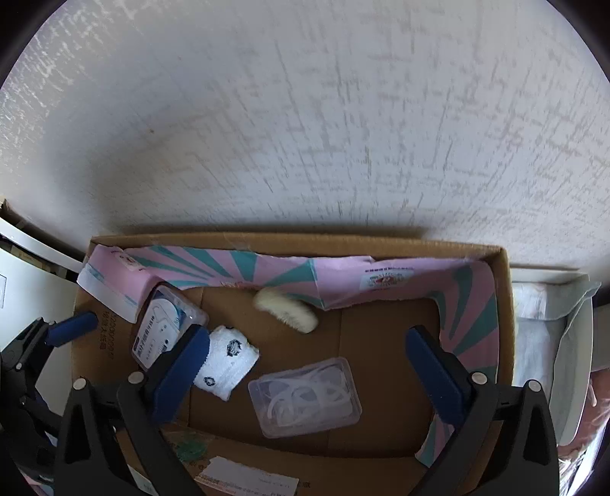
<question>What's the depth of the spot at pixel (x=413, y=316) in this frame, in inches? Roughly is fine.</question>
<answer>7</answer>
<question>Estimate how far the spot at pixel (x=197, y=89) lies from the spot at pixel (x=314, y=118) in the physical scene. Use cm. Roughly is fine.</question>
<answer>4</answer>
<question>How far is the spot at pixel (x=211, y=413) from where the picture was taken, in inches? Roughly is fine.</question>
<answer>7</answer>
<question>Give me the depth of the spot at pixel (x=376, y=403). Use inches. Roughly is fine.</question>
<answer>7</answer>
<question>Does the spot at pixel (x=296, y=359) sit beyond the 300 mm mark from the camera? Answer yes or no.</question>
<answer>no</answer>
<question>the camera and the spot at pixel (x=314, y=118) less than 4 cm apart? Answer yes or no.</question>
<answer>no</answer>
